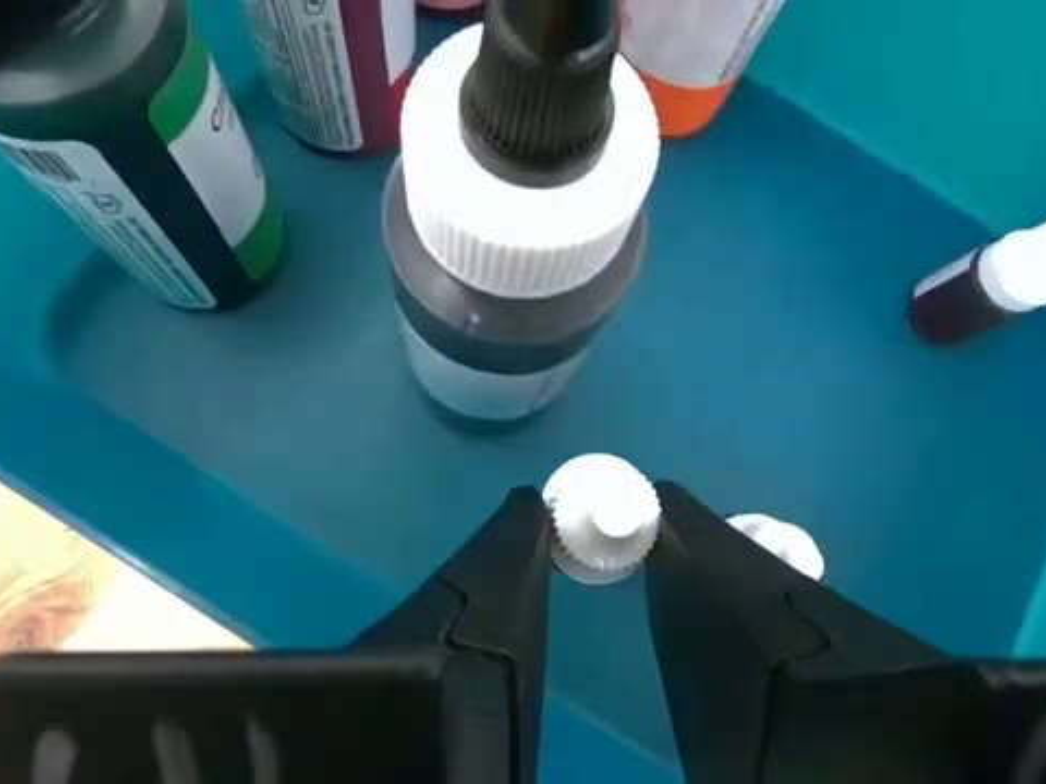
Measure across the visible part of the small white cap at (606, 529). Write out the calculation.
True size: about 1.8 cm
Opposite edges: (594, 454), (614, 579)
Apparent size = sqrt((614 - 594)^2 + (579 - 454)^2) = 127 px
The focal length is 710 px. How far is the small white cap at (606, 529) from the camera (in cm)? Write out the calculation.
Depth = focal length * true size / apparent size = 710 * 1.8 / 127 = 10.1 cm
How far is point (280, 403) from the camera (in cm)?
16.0
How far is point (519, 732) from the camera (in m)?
0.065
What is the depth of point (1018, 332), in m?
0.195
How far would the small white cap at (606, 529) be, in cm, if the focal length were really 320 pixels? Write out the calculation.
Depth = focal length * true size / apparent size = 320 * 1.8 / 127 = 4.5 cm
